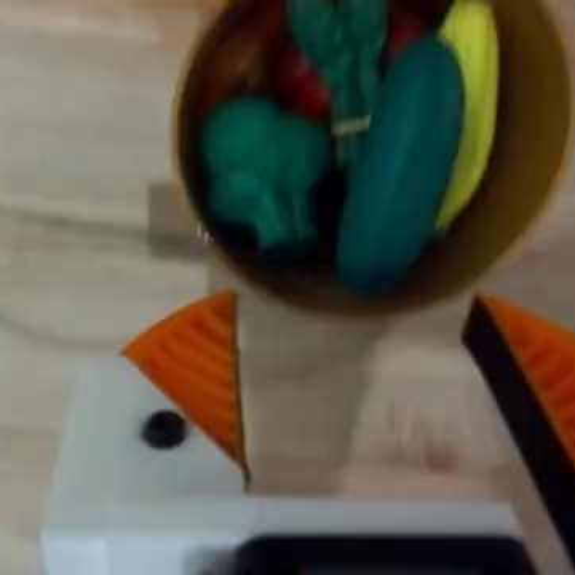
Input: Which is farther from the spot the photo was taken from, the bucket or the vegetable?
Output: That's the bucket.
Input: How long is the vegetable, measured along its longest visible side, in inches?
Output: My estimate is 3.4 in.
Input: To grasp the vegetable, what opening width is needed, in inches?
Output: 1.2 in
